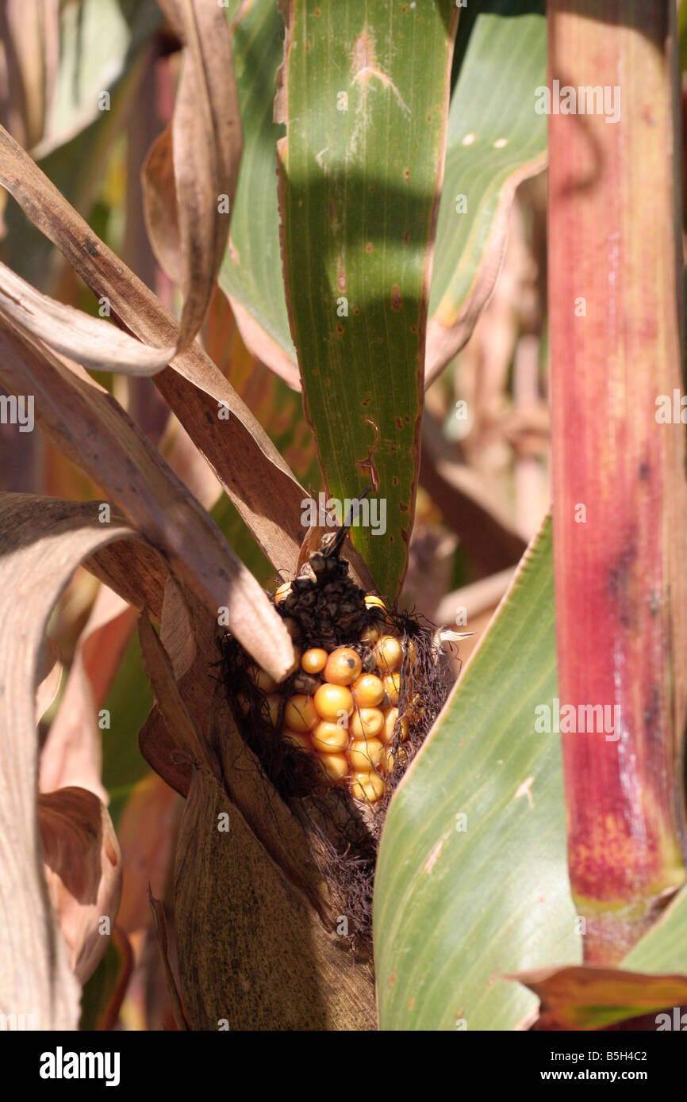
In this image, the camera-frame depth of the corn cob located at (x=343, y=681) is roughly 12 in.
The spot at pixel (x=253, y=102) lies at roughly 16 in from the camera.
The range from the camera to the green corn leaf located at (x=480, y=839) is 11 in.
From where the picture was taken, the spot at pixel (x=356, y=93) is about 13 in away.
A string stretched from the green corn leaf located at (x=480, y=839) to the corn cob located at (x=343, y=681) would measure 2 in.
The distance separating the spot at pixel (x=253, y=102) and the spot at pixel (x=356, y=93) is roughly 3 in.
